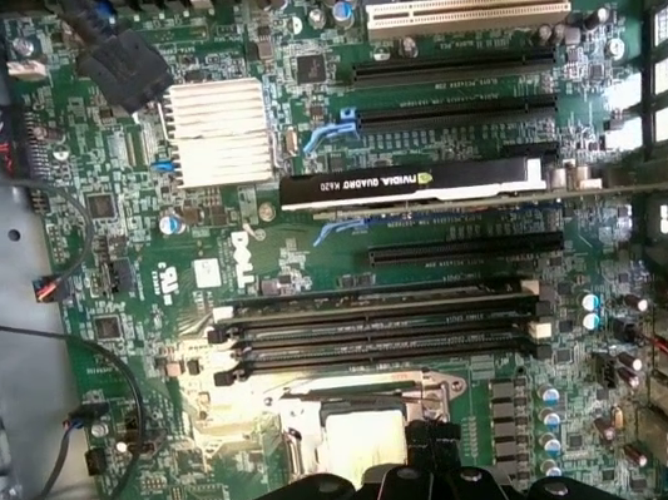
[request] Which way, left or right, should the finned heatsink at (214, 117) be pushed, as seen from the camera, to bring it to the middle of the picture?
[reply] right
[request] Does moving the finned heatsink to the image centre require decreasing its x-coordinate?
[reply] no
